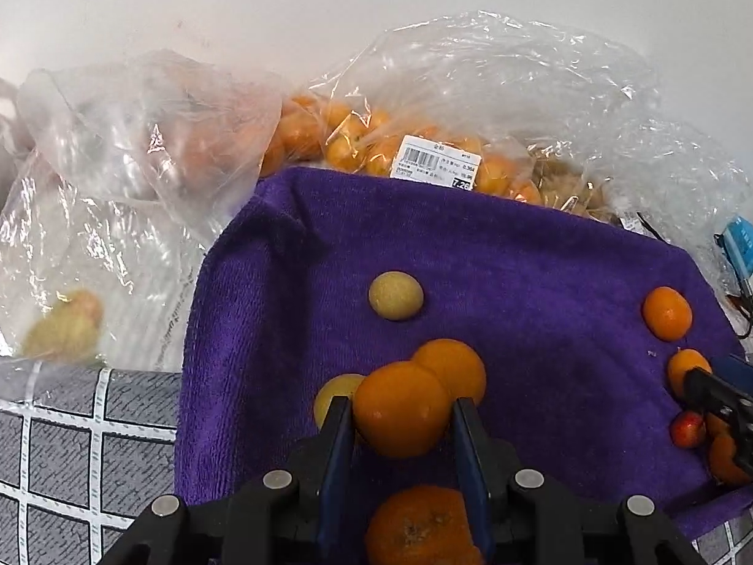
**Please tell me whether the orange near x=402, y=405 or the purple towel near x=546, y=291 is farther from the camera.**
purple towel

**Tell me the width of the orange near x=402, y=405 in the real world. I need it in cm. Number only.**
3

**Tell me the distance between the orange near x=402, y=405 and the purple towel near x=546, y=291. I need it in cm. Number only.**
15

